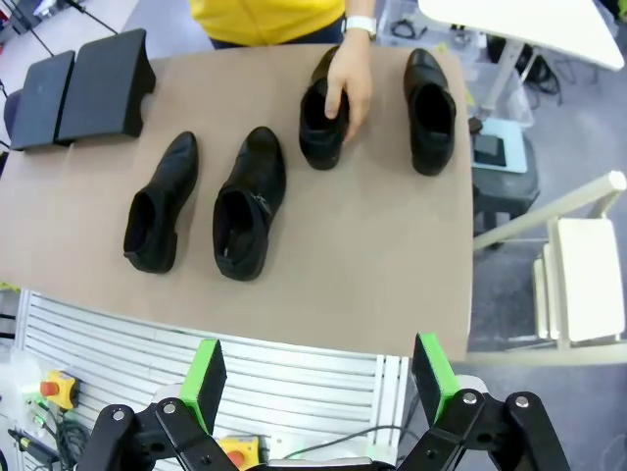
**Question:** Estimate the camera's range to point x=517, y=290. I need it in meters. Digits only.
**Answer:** 1.316

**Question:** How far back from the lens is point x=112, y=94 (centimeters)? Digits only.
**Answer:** 62.2

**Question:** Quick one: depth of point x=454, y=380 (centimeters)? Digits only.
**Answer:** 9.9

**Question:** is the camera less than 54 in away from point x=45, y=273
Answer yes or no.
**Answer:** Yes.

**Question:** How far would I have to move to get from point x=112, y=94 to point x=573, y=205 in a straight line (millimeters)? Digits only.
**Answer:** 1073

